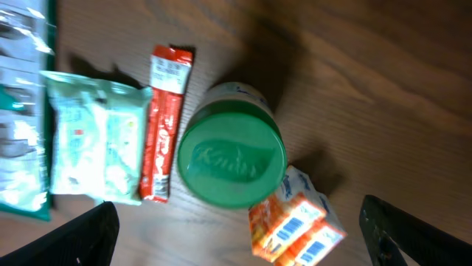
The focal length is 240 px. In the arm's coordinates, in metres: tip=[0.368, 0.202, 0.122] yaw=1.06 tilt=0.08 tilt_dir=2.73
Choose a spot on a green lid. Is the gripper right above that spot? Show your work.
Green lid: pixel (231, 161)
Where the gripper would land: (234, 162)
Gap right in the picture ≈ -0.001 m
Gap up in the picture ≈ 0.000 m
Picture right, in the arm's axes = (cos(yaw), sin(yaw)) = (cos(1.06), sin(1.06)) = (0.489, 0.872)
Picture up, in the arm's axes = (-sin(yaw), cos(yaw)) = (-0.872, 0.489)
Move = gap right × picture right + gap up × picture up = -0.001 × (0.489, 0.872) + 0.000 × (-0.872, 0.489) = (0.000, -0.001) m
Target = tip + move = (0.368, 0.202) + (0.000, -0.001) = (0.368, 0.201) m
Distance to move = √(0.000² + (-0.001)²) = 0.001 m
Lined up (within 0.02 m)? 0.001 < 0.02, so yes
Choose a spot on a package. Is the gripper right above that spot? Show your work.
Package: pixel (171, 60)
Where the gripper would land: (234, 162)
Gap right in the picture ≈ -0.052 m
Gap up in the picture ≈ 0.052 m
Picture right, in the arm's axes = (cos(yaw), sin(yaw)) = (cos(1.06), sin(1.06)) = (0.489, 0.872)
Picture up, in the arm's axes = (-sin(yaw), cos(yaw)) = (-0.872, 0.489)
Move = gap right × picture right + gap up × picture up = -0.052 × (0.489, 0.872) + 0.052 × (-0.872, 0.489) = (-0.071, -0.020) m
Target = tip + move = (0.368, 0.202) + (-0.071, -0.020) = (0.297, 0.182) m
Distance to move = √((-0.071)² + (-0.020)²) = 0.074 m
Lined up (within 0.02 m)? 0.074 ≥ 0.02, so no
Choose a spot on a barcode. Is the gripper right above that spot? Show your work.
Barcode: pixel (293, 224)
Where the gripper would land: (234, 162)
Gap right in the picture ≈ 0.049 m
Gap up in the picture ≈ -0.076 m
Picture right, in the arm's axes = (cos(yaw), sin(yaw)) = (cos(1.06), sin(1.06)) = (0.489, 0.872)
Picture up, in the arm's axes = (-sin(yaw), cos(yaw)) = (-0.872, 0.489)
Move = gap right × picture right + gap up × picture up = 0.049 × (0.489, 0.872) + (-0.076) × (-0.872, 0.489) = (0.090, 0.006) m
Target = tip + move = (0.368, 0.202) + (0.090, 0.006) = (0.458, 0.208) m
Distance to move = √(0.090² + 0.006²) = 0.090 m
Lined up (within 0.02 m)? 0.090 ≥ 0.02, so no
